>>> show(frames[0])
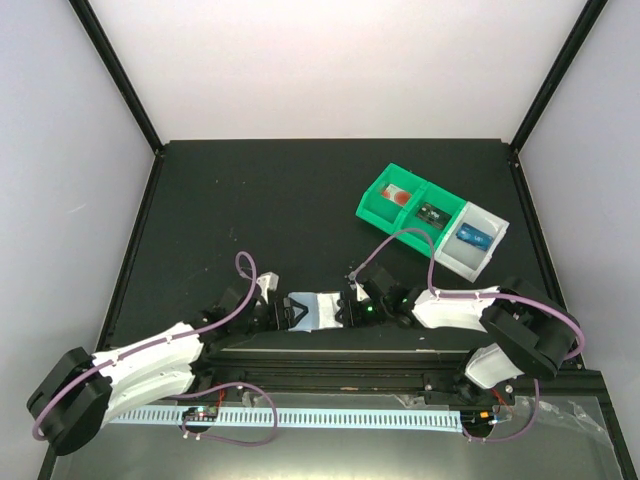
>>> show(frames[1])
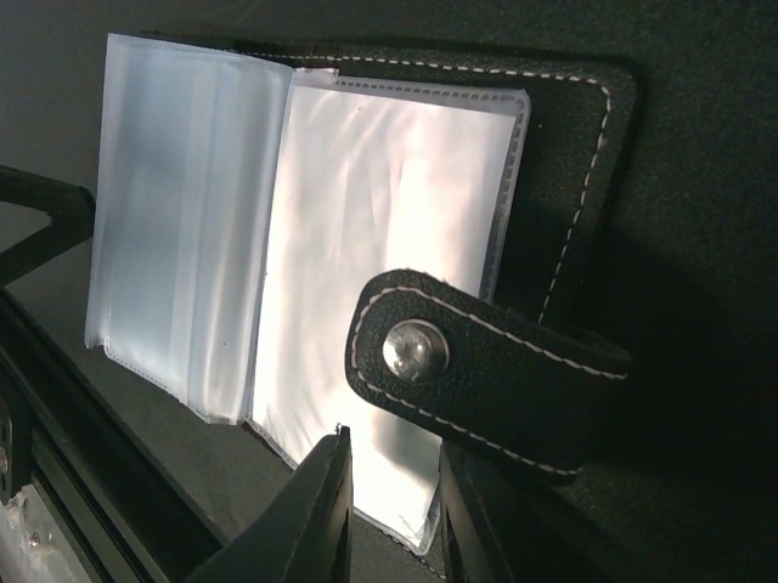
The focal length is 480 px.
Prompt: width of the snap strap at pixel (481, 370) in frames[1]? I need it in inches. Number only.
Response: 0.8

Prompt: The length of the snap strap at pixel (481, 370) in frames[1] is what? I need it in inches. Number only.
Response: 1.4

